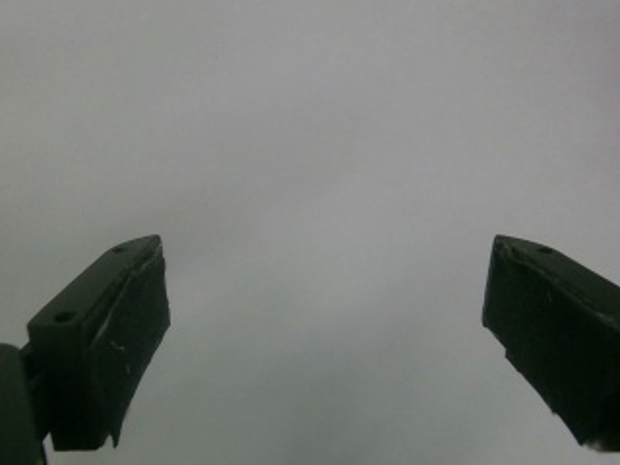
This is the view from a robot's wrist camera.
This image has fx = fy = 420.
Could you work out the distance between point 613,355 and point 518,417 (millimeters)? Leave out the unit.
154

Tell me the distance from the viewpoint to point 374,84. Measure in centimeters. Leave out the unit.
22.2

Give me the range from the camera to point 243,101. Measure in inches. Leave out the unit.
7.6

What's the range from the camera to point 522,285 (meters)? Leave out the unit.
0.088

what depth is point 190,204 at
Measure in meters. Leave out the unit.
0.173

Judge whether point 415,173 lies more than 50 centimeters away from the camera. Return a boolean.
false

